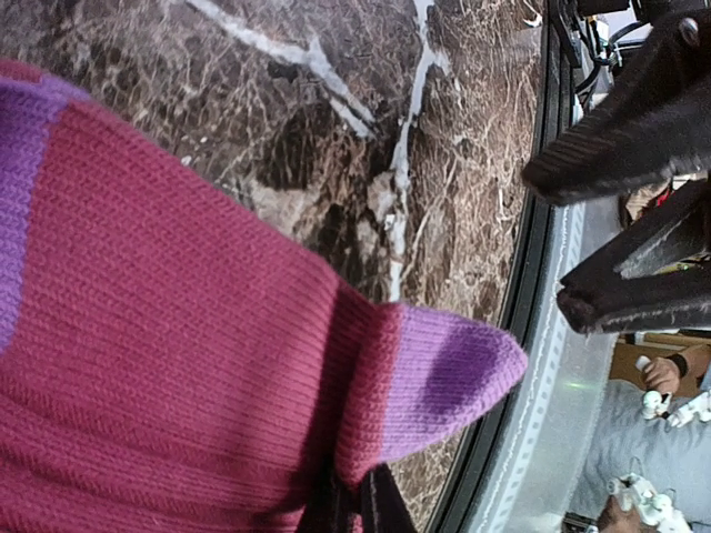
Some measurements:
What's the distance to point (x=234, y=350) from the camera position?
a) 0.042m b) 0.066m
b
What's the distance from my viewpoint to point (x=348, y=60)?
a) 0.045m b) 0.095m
b
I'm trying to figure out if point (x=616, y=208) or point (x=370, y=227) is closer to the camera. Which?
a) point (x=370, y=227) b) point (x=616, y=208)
a
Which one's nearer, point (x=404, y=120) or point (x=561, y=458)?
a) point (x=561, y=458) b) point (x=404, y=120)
b
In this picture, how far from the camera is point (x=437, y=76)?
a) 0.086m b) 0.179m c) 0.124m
c
